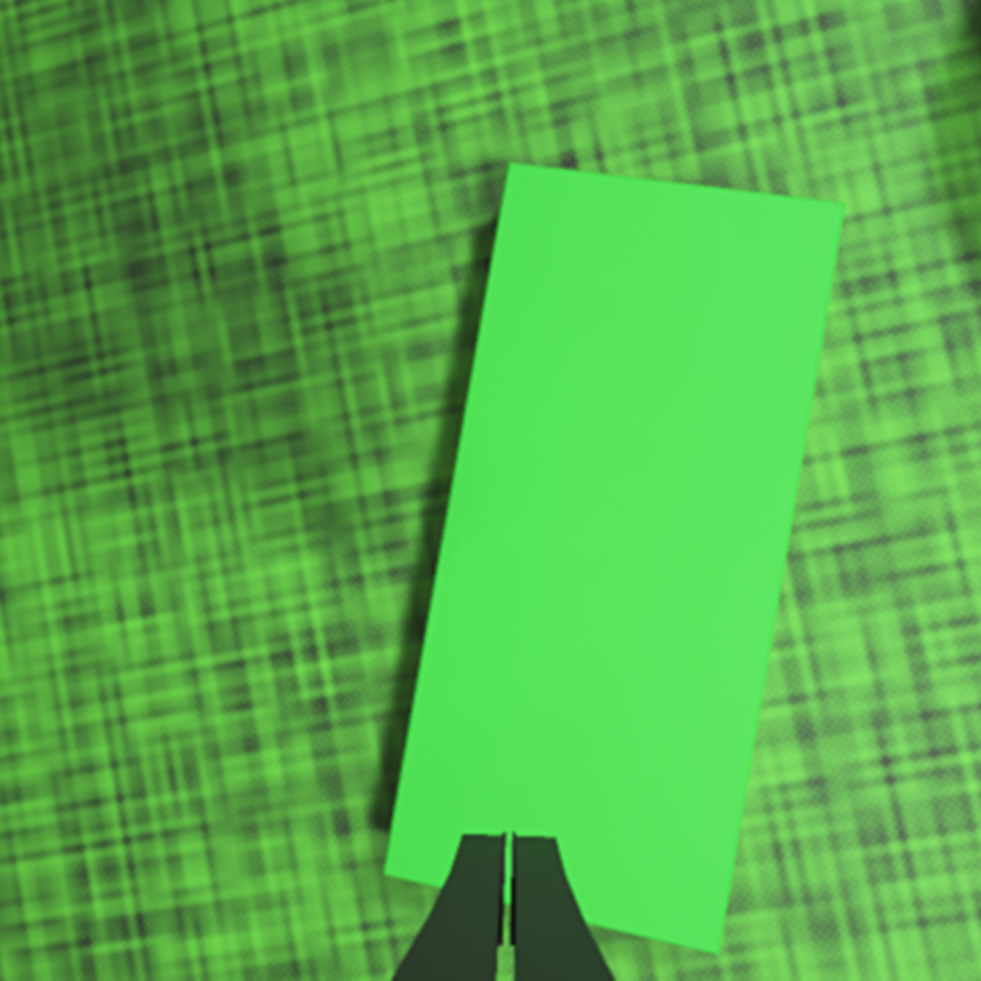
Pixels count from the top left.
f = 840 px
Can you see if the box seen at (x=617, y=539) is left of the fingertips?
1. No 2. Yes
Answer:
1
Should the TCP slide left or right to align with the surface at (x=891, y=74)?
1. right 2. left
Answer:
1
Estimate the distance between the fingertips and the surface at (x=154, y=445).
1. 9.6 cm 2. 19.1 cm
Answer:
2
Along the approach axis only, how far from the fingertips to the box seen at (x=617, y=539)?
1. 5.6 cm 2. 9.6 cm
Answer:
2
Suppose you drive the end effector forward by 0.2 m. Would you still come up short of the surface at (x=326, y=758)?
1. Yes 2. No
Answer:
2
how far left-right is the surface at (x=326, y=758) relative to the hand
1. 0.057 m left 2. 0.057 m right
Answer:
1
